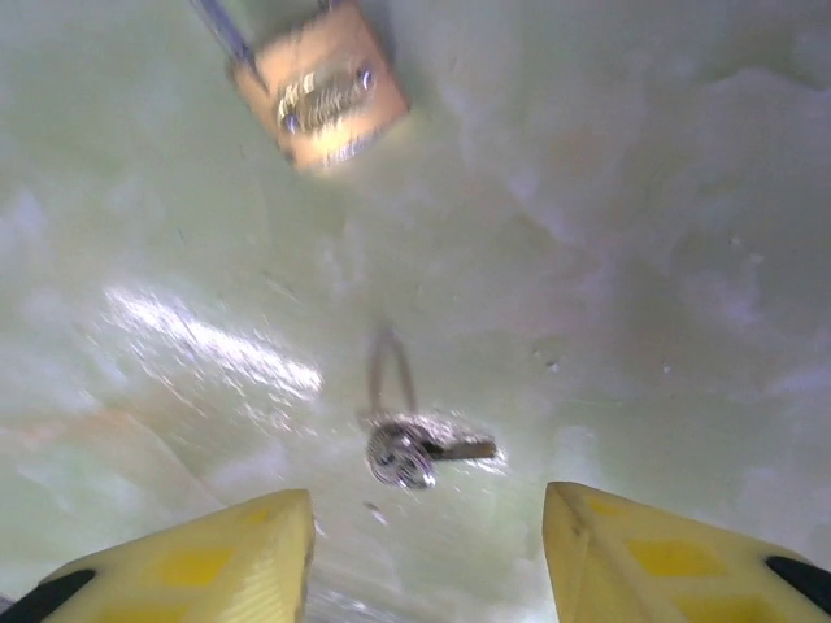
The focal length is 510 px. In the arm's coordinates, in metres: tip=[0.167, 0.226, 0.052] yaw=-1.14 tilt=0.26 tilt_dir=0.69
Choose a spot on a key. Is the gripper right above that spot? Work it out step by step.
Key: pixel (413, 452)
Spot straight below the gripper: (437, 421)
Gap right in the image ≈ -0.006 m
Gap up in the image ≈ -0.008 m
Image right, in the arm's axes = (cos(yaw), sin(yaw)) = (cos(-1.14), sin(-1.14)) = (0.418, -0.909)
Image up, in the arm's axes = (-sin(yaw), cos(yaw)) = (0.909, 0.418)
Move = gap right × image right + gap up × image up = -0.006 × (0.418, -0.909) + (-0.008) × (0.909, 0.418) = (-0.010, 0.002) m
New position = tip + move = (0.167, 0.226) + (-0.010, 0.002) = (0.157, 0.228) m
Distance to move = √((-0.010)² + 0.002²) = 0.010 m
Lined up (within 0.02 m)? 0.010 < 0.02, so yes
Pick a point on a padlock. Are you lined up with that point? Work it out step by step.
Padlock: pixel (322, 95)
Spot straight below the gripper: (437, 421)
Gap right in the image ≈ -0.021 m
Gap up in the image ≈ 0.079 m
Image right, in the arm's axes = (cos(yaw), sin(yaw)) = (cos(-1.14), sin(-1.14)) = (0.418, -0.909)
Image up, in the arm's axes = (-sin(yaw), cos(yaw)) = (0.909, 0.418)
Move = gap right × image right + gap up × image up = -0.021 × (0.418, -0.909) + 0.079 × (0.909, 0.418) = (0.063, 0.052) m
New position = tip + move = (0.167, 0.226) + (0.063, 0.052) = (0.230, 0.278) m
Distance to move = √(0.063² + 0.052²) = 0.082 m
Lined up (within 0.02 m)? 0.082 ≥ 0.02, so no
